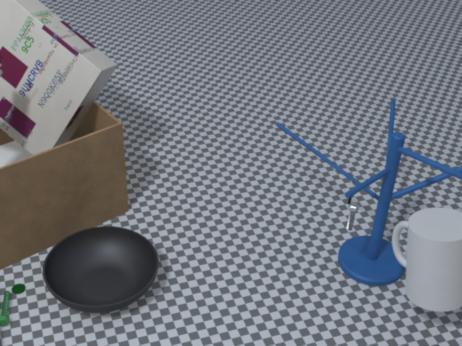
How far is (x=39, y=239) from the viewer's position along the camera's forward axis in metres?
1.021

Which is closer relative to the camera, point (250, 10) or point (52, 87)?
point (52, 87)

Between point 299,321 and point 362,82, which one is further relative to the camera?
point 362,82

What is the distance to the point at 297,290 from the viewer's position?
0.989 m

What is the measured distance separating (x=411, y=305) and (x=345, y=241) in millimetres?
141

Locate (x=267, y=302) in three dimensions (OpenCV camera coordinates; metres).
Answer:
(0.051, 0.183, 0.969)

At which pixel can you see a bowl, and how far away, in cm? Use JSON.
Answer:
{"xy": [100, 269], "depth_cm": 100.4}

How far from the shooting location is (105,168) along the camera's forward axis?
1.037 meters

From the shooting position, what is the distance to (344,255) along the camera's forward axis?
1.031 m

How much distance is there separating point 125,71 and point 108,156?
0.502 metres

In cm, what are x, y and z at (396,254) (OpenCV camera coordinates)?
(22.4, 11.1, 92.7)

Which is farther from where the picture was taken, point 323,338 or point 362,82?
point 362,82

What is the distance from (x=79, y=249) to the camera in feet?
3.318

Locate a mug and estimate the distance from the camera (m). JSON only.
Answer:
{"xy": [432, 258], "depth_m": 0.828}

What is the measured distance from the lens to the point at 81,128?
1.132 m

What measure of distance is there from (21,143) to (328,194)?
0.508 metres

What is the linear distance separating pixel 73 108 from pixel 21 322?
0.313 metres

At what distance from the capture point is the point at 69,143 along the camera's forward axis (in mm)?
969

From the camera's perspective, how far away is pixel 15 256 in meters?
1.007
